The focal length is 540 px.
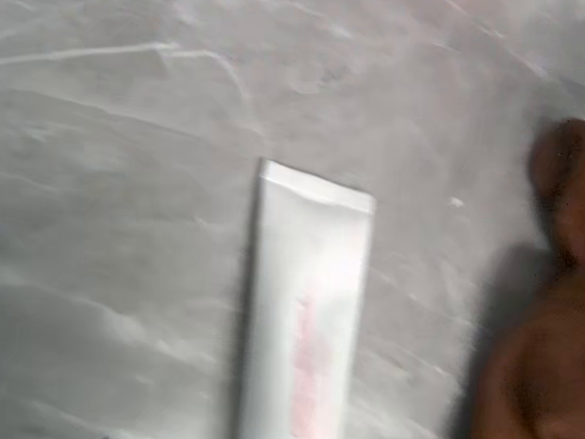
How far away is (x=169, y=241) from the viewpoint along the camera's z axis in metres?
0.191

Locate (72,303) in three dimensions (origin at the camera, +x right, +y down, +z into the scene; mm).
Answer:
(-71, 25, 173)

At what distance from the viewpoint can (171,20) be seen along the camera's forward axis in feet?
0.671

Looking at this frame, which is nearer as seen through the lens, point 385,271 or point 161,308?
point 161,308

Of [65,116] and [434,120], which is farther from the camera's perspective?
[434,120]

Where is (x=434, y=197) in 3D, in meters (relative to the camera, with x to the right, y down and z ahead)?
(0.064, -0.010, 0.251)

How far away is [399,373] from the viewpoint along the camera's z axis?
226mm

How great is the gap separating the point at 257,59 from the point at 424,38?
3.74 inches

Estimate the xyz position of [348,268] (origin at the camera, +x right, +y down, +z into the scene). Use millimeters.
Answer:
(22, 18, 223)

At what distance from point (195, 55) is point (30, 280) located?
98 mm

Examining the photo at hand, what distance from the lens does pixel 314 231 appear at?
218mm

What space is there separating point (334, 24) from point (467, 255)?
0.116 m

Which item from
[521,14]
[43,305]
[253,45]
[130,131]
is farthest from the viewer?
[521,14]

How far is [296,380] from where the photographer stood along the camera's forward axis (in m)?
0.205

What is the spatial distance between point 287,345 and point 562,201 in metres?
0.156

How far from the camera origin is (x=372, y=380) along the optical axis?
0.721ft

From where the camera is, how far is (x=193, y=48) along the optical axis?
207mm

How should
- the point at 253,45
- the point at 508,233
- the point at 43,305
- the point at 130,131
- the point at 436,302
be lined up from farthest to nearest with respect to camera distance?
the point at 508,233, the point at 436,302, the point at 253,45, the point at 130,131, the point at 43,305

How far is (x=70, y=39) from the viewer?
0.609ft

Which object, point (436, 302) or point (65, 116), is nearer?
point (65, 116)

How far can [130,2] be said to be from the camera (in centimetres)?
19.8

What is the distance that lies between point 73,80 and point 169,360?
97 millimetres

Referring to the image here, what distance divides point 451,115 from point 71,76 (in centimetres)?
17.5
